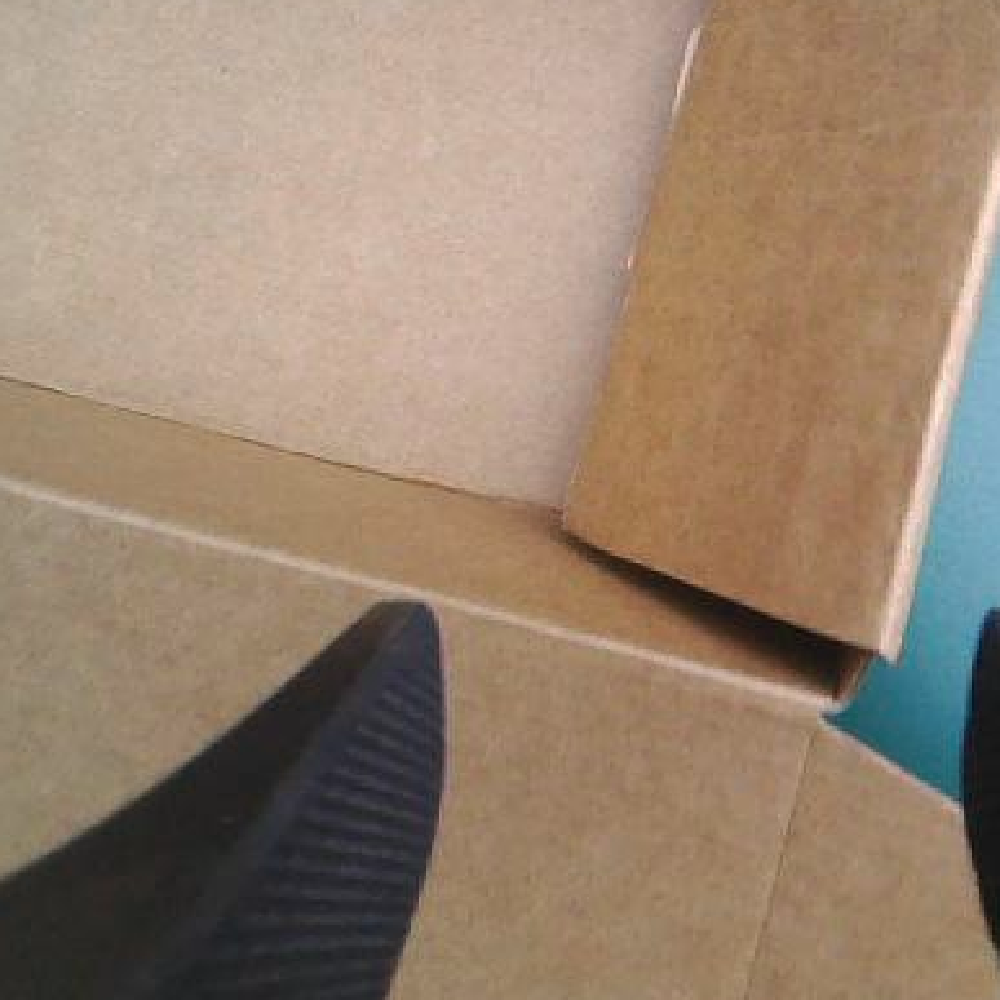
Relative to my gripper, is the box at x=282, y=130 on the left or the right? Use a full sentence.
In this image, the box at x=282, y=130 sits on the gripper's left.
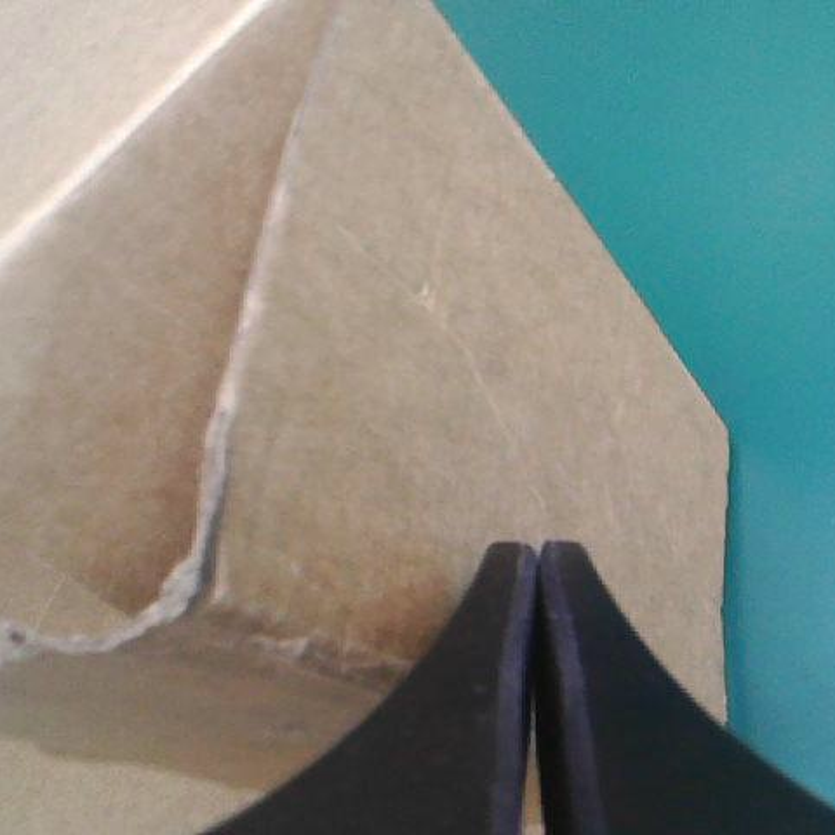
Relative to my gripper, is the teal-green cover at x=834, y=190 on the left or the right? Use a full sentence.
In this image, the teal-green cover at x=834, y=190 sits on the gripper's right.
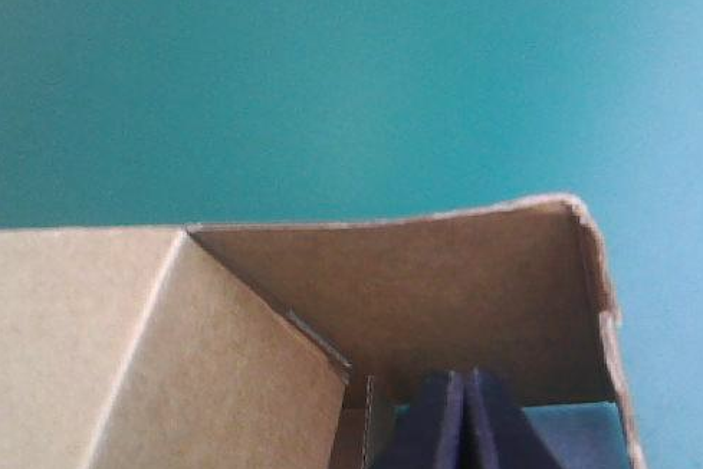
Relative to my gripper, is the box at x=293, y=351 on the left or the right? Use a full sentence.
In this image, the box at x=293, y=351 sits on the gripper's left.
